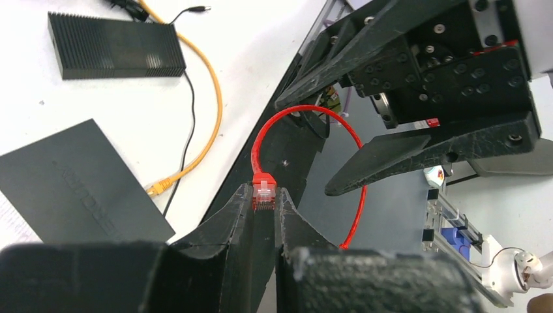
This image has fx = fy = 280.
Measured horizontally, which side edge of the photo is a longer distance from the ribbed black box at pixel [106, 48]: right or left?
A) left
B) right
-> B
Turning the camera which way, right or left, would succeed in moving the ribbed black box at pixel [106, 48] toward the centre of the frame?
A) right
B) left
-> B
